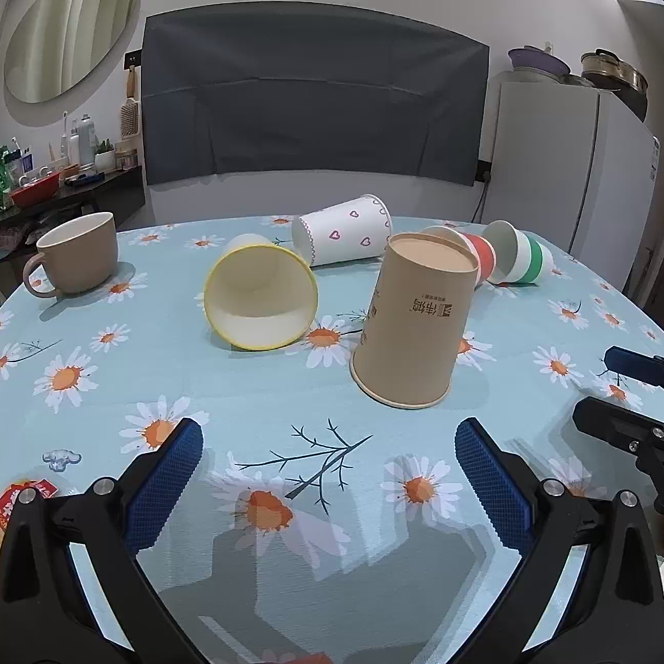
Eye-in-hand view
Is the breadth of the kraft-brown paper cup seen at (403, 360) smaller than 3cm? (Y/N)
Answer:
N
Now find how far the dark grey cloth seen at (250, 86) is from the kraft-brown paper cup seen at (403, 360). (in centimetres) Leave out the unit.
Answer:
94.8
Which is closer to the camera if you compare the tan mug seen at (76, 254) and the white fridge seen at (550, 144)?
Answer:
tan mug
